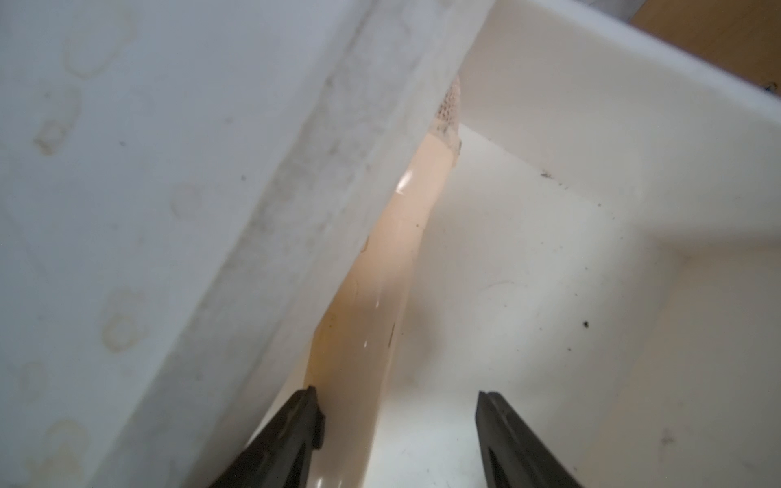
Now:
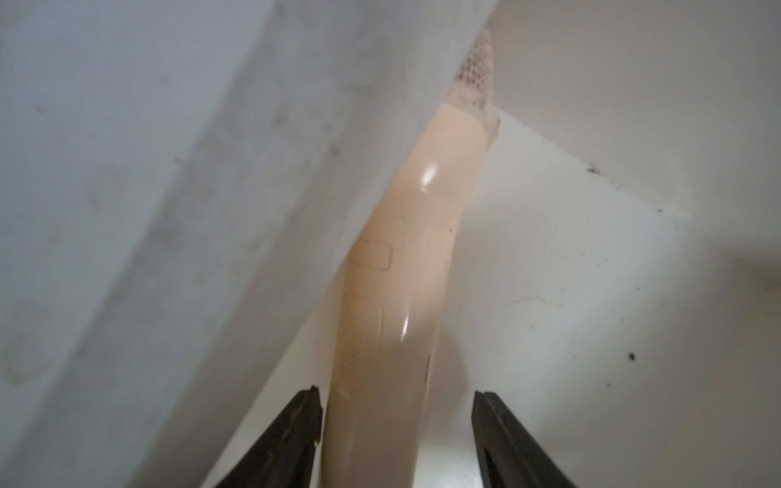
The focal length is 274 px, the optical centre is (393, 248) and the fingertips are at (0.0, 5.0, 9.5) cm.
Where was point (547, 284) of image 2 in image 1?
[514, 269]
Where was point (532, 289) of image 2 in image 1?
[502, 275]
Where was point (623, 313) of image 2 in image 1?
[577, 289]
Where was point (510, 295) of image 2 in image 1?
[485, 281]
